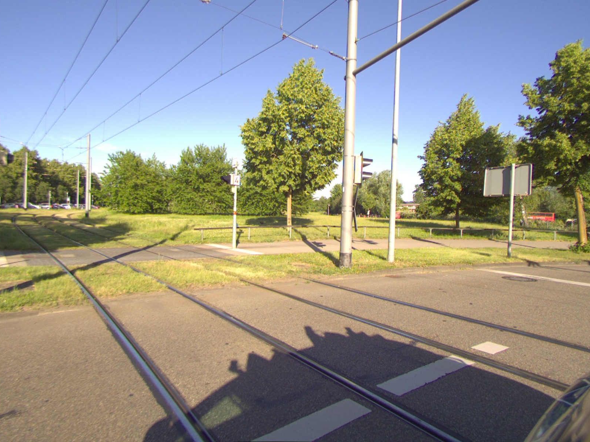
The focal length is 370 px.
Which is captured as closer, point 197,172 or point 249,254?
point 249,254

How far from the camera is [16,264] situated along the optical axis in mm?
8282

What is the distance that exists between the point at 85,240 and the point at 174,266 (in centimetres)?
827

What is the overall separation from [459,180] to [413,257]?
13692 mm

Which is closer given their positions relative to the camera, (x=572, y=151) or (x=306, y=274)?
(x=306, y=274)

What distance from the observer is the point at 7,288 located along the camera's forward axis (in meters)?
6.09

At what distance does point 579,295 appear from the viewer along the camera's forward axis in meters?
7.68

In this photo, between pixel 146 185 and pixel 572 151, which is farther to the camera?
pixel 146 185

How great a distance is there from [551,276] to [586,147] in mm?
9139

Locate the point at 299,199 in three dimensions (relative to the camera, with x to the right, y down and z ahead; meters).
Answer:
(0.58, -2.78, 47.78)

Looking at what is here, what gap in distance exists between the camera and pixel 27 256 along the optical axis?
398 inches

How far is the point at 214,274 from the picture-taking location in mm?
8107

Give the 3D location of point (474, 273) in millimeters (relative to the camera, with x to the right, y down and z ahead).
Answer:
(4782, 1365, 10132)

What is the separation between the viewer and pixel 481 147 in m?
22.9

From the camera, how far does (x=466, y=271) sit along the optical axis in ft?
34.6

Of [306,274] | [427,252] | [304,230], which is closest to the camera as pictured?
[306,274]

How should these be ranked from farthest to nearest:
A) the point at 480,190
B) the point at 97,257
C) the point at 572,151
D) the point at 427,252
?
the point at 480,190
the point at 572,151
the point at 427,252
the point at 97,257

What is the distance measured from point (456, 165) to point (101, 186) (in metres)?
45.5

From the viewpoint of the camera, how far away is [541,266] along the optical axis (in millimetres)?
12216

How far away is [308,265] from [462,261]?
5690mm

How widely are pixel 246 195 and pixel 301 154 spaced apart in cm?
2684

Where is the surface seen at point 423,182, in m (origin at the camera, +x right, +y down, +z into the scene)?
(9.55, -2.81, 28.03)

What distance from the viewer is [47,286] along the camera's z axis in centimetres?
640
